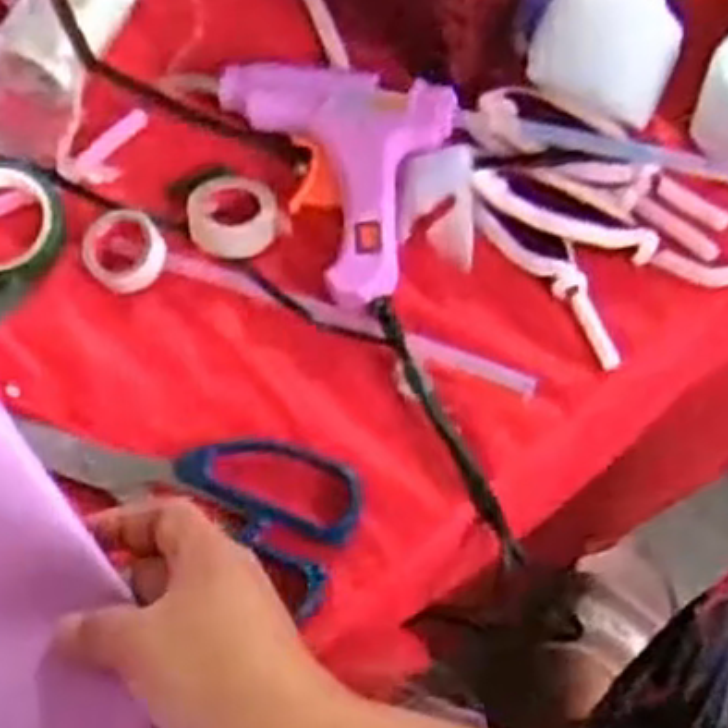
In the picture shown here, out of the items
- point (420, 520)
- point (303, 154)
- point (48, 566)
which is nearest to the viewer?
point (48, 566)

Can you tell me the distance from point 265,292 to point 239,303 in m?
0.012

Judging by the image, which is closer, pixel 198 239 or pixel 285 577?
pixel 285 577

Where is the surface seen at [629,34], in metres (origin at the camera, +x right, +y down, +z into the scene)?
(0.111, -0.137, 0.578)

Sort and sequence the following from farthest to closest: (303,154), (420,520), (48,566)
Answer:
(303,154) → (420,520) → (48,566)

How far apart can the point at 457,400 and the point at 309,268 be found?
0.086 metres

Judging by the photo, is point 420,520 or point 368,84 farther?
point 368,84

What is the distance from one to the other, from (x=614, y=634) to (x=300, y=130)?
0.505m

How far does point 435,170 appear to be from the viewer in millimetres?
578

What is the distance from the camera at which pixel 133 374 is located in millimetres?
563

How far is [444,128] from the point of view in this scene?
0.585 metres

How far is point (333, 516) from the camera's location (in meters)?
0.524

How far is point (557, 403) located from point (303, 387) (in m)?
0.105

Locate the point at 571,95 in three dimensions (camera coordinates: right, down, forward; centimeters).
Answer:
(8.8, -11.2, 57.7)

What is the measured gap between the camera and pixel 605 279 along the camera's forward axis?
56.8 centimetres

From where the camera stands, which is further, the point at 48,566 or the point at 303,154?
the point at 303,154

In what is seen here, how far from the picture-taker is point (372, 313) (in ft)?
1.803

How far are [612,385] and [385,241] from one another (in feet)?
0.367

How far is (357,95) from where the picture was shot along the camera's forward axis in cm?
59.0

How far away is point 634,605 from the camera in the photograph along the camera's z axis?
0.999 metres

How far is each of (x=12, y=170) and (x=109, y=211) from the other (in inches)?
1.88

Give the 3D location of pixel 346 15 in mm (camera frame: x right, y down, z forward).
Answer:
(-8, -156, 622)

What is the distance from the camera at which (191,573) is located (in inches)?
17.66
